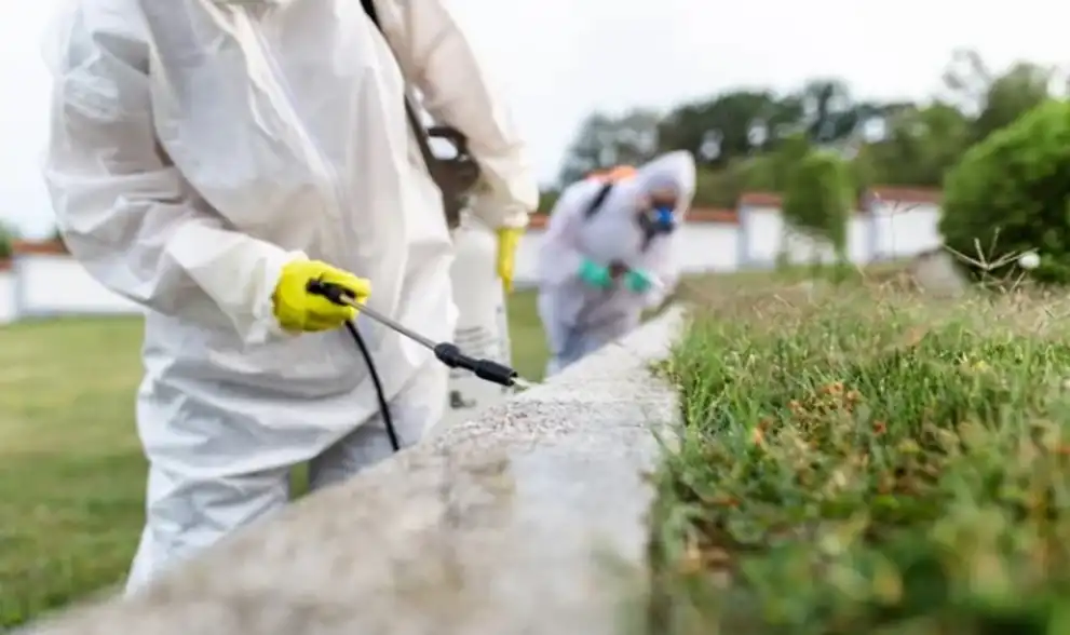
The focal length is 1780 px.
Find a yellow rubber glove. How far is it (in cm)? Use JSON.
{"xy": [311, 305], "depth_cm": 325.3}
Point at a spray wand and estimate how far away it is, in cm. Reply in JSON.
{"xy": [437, 349], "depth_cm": 326.7}
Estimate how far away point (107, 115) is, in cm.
333.1
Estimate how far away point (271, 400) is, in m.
3.50
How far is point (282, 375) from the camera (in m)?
3.48
